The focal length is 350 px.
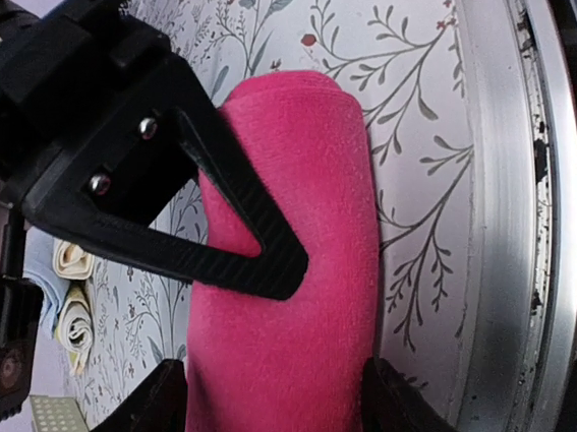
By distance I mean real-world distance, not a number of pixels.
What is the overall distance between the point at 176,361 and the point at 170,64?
3.37 inches

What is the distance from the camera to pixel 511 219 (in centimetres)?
9.5

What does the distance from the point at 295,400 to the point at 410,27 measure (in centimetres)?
14.2

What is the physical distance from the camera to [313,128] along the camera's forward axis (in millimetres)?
109

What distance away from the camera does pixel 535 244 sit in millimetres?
95

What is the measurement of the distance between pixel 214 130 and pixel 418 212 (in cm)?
7.3

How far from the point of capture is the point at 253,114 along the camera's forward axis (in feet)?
0.349

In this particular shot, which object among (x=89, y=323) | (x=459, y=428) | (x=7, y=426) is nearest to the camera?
(x=459, y=428)

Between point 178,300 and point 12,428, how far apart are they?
682mm

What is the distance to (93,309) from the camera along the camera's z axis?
375 millimetres

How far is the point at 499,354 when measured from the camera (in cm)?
9.5

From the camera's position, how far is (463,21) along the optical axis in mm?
104

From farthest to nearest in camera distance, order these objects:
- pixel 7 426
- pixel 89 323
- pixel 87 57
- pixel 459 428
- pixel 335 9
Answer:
pixel 7 426
pixel 89 323
pixel 335 9
pixel 459 428
pixel 87 57

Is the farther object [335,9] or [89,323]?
[89,323]

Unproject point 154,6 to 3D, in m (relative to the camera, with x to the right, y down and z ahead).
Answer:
(-0.168, -0.264, 0.359)

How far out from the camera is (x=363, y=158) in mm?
121

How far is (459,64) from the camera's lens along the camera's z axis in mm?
106

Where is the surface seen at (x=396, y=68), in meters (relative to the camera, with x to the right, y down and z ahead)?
(0.043, -0.058, 0.124)

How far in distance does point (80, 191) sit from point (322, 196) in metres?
0.071

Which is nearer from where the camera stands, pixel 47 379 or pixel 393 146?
pixel 393 146

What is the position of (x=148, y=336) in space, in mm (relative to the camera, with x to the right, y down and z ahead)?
(-112, 99, 253)

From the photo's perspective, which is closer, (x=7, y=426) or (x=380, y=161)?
(x=380, y=161)

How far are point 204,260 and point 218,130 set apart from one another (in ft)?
0.124
